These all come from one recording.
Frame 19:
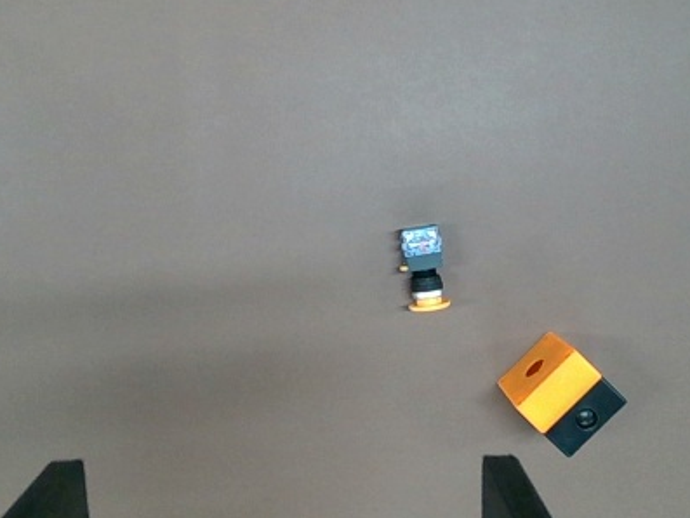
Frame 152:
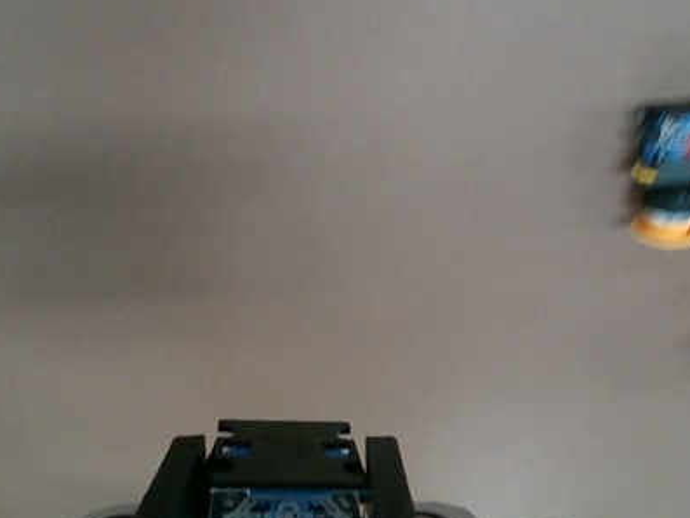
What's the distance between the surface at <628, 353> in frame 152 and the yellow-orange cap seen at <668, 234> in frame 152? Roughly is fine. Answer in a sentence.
The direct distance between the surface at <628, 353> in frame 152 and the yellow-orange cap seen at <668, 234> in frame 152 works out to 12 cm.
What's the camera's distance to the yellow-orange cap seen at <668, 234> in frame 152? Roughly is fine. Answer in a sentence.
The image puts the yellow-orange cap seen at <668, 234> in frame 152 at a depth of 39 cm.
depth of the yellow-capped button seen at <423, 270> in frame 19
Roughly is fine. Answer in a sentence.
Seen from the camera, the yellow-capped button seen at <423, 270> in frame 19 lies at a depth of 62 cm.
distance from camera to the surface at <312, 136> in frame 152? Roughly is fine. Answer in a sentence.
The z-distance from the camera to the surface at <312, 136> in frame 152 is 38 cm.
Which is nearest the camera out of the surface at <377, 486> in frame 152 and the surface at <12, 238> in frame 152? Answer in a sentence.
Of the surface at <377, 486> in frame 152 and the surface at <12, 238> in frame 152, the shallower in depth is the surface at <377, 486> in frame 152.
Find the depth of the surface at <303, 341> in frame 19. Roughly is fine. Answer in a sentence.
The surface at <303, 341> in frame 19 lies at roughly 65 cm from the camera.
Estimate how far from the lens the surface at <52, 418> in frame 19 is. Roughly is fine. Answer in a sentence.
The camera sees the surface at <52, 418> in frame 19 at a depth of 66 cm.
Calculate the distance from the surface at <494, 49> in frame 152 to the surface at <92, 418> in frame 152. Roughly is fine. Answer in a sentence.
Measured point to point, the surface at <494, 49> in frame 152 and the surface at <92, 418> in frame 152 are 36 cm apart.
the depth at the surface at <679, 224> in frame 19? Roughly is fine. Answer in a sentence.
Seen from the camera, the surface at <679, 224> in frame 19 lies at a depth of 64 cm.
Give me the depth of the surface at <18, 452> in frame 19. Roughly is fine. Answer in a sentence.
The surface at <18, 452> in frame 19 sits 66 cm from the camera.
